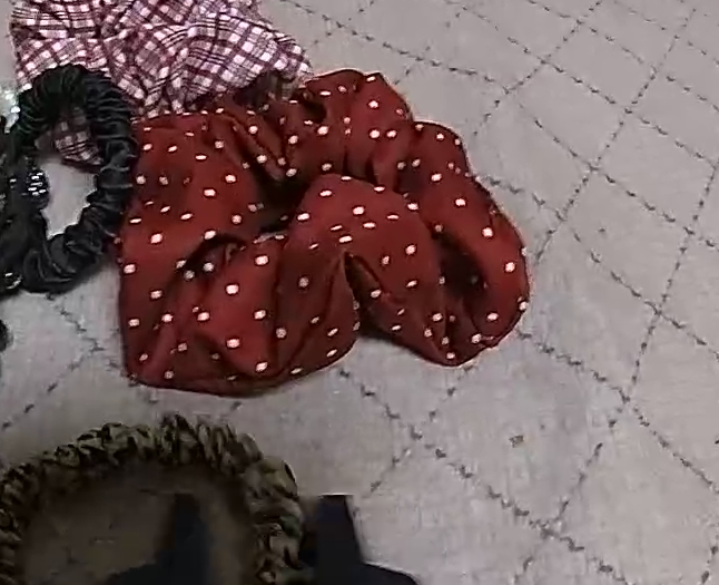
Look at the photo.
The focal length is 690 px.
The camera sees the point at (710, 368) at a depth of 152 mm.
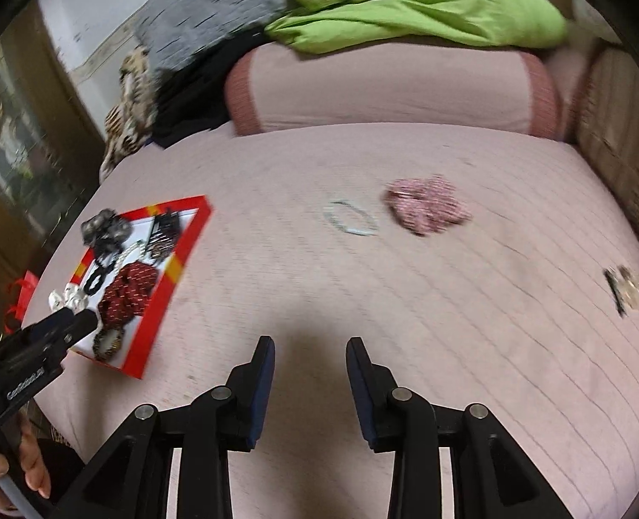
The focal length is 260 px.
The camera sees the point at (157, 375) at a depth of 211 mm.
